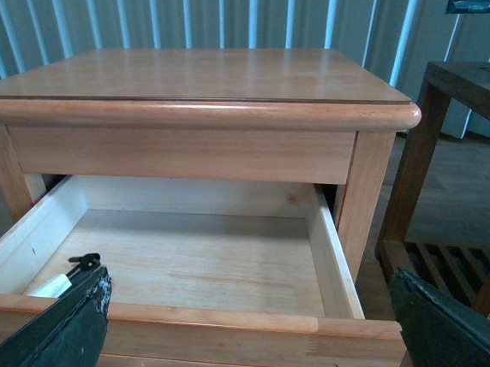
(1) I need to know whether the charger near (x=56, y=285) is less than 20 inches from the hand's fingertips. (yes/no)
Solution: yes
